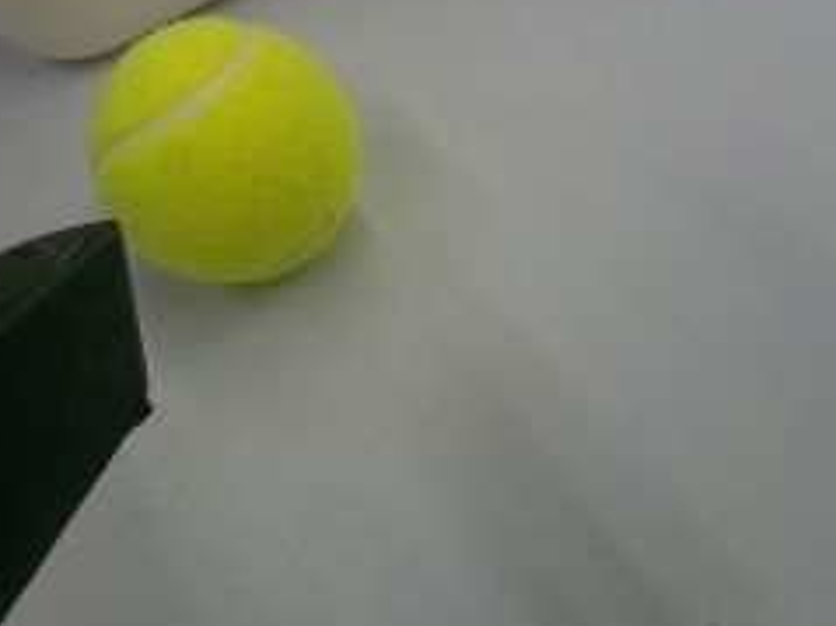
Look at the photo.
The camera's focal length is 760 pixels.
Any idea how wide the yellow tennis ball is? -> 6.3 centimeters
